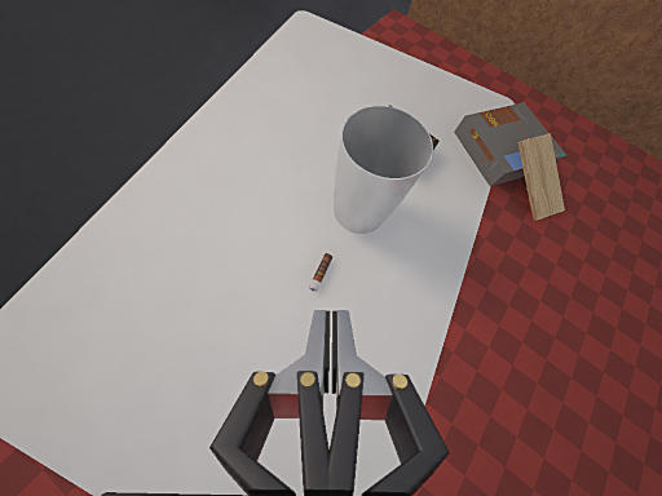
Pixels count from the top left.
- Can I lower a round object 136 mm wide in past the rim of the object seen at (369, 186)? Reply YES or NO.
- NO
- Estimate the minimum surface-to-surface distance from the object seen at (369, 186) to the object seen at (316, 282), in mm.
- 40 mm
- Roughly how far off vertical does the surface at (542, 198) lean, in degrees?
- 65°
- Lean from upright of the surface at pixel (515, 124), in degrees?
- 90°
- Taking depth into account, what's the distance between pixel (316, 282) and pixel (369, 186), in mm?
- 120 mm
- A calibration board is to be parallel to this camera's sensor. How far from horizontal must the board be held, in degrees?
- 23°
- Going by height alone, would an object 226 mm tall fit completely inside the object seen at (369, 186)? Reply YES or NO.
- NO
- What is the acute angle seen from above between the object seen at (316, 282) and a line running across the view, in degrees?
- 66°
